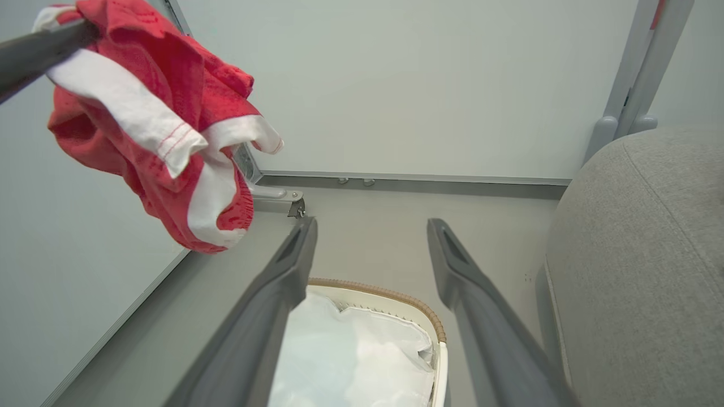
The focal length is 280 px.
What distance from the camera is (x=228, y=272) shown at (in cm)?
73.0

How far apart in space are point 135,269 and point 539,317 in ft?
2.694

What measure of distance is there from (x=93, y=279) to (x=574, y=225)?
2.702 ft

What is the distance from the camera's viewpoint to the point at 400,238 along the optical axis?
2.314 ft

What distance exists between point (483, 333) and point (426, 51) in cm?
61.7

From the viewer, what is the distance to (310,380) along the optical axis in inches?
17.08

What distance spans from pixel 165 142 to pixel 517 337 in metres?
0.181

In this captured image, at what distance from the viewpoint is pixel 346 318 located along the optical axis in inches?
18.82

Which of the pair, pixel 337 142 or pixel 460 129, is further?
pixel 337 142

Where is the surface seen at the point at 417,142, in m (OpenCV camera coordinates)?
(0.143, -0.153, 0.707)

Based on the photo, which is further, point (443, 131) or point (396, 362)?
point (443, 131)

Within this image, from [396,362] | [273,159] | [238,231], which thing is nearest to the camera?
[238,231]

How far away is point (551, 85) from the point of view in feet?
1.760

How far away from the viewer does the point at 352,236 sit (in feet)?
2.433

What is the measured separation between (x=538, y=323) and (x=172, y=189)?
0.581 m

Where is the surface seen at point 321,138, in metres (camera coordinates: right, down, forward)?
(-0.112, -0.180, 0.792)

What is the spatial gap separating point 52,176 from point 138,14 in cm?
50.6

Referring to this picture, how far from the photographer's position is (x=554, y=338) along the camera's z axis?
0.463m

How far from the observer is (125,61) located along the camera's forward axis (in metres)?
0.155

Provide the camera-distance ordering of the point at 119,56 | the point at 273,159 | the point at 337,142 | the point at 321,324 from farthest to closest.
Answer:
the point at 273,159
the point at 337,142
the point at 321,324
the point at 119,56

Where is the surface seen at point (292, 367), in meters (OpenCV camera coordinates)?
(-0.112, 0.270, 0.450)

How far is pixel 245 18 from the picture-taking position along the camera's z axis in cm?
63.2

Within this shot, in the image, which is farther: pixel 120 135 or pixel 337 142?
pixel 337 142
